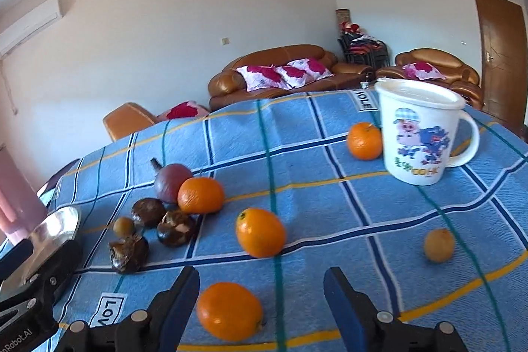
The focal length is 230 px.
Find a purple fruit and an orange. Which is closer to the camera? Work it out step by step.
Purple fruit: at (172, 181), depth ≈ 23.9 cm
Orange: at (230, 310), depth ≈ 12.3 cm
Comparison: 12.3 < 23.9
Closer: orange
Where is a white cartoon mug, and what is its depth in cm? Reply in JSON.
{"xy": [422, 133], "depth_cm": 16.1}
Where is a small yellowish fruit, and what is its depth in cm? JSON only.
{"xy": [439, 244], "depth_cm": 12.6}
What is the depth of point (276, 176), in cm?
26.6
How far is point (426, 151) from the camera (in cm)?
17.1
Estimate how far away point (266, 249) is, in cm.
16.9
